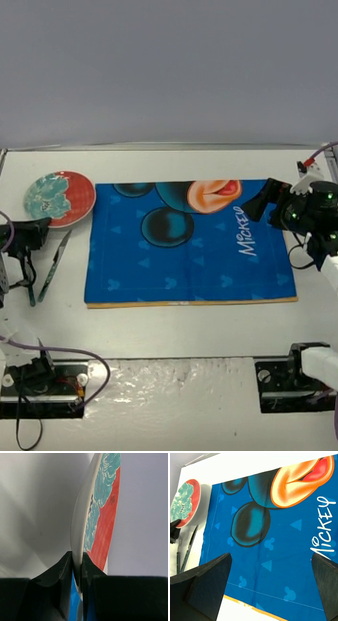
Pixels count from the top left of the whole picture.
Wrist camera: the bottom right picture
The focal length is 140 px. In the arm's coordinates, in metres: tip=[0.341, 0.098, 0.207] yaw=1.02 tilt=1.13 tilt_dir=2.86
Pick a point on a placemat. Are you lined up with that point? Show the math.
Placemat: pixel (300, 540)
Where the gripper would land if lowered straight down: (314, 560)
Gap right in the image ≈ -0.033 m
Gap up in the image ≈ 0.050 m
Image right, in the arm's axes = (cos(yaw), sin(yaw)) = (cos(1.02), sin(1.02)) = (0.523, 0.852)
Image up, in the arm's axes = (-sin(yaw), cos(yaw)) = (-0.852, 0.523)
Move = gap right * image right + gap up * image up = -0.033 * (0.523, 0.852) + 0.050 * (-0.852, 0.523) = (-0.060, -0.002) m
Goal = tip + move = (0.341, 0.098) + (-0.060, -0.002) = (0.281, 0.096) m
Distance to move = sqrt((-0.060)^2 + (-0.002)^2) = 0.060 m
Lined up (within 0.02 m)? 0.060 >= 0.02, so no
